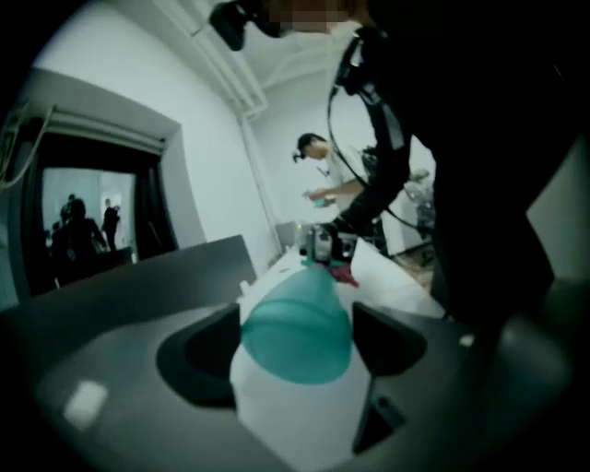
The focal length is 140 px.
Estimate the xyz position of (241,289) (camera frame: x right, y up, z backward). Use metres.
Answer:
(-0.220, -0.214, -0.513)

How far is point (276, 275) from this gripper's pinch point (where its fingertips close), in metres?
0.61

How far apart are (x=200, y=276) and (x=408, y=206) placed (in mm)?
2366

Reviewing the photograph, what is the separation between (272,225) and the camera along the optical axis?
1.62m

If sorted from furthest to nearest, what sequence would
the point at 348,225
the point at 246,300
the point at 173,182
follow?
1. the point at 173,182
2. the point at 246,300
3. the point at 348,225

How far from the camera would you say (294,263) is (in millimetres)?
807

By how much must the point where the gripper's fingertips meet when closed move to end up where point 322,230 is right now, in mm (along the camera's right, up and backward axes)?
(49, 67, -187)

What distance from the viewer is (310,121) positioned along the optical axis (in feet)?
5.18

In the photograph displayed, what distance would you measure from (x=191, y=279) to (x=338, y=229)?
41.8 centimetres

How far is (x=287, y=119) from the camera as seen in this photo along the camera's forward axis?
1621 millimetres

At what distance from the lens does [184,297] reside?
0.946 ft

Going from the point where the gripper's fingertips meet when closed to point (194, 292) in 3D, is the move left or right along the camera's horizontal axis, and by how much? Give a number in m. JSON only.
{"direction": "left", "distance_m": 0.290}

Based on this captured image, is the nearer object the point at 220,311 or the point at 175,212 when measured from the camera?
the point at 220,311

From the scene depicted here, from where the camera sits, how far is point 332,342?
0.197ft

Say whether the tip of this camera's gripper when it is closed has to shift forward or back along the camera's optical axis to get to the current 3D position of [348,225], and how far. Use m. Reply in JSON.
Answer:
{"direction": "forward", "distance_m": 0.230}

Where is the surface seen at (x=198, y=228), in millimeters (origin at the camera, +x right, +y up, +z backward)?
(-494, 42, -620)

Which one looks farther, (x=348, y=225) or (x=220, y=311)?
(x=348, y=225)

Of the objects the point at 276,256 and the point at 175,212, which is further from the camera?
the point at 276,256

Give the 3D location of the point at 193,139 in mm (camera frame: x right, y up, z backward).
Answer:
(-641, 604, -642)

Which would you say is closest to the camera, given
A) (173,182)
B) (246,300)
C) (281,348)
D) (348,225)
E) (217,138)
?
(281,348)

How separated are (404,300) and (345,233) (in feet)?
0.68

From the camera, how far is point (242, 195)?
1154mm

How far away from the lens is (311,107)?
1530mm

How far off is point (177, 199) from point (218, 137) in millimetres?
708

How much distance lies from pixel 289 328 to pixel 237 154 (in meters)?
1.61

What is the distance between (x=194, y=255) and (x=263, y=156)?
6.142 feet

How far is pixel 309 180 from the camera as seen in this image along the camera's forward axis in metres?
1.75
